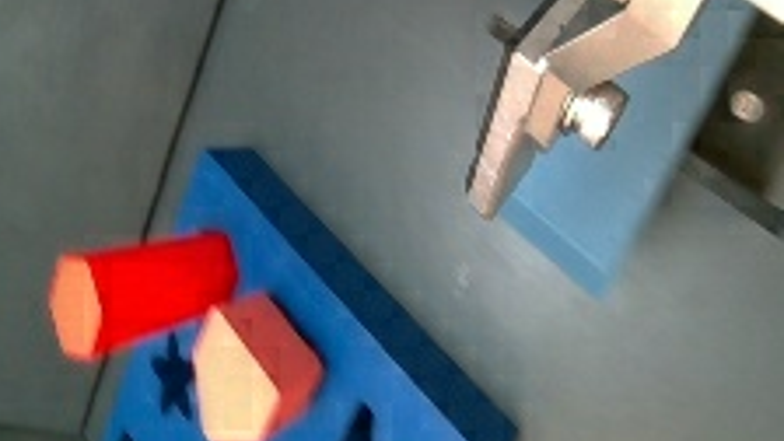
> What's the camera depth reading for the red peg located at 103,302 (cm)? Format: JSON
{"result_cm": 27.0}
> how long is the thing, the red peg located at 103,302
Measure in cm. Format: JSON
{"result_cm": 10.6}
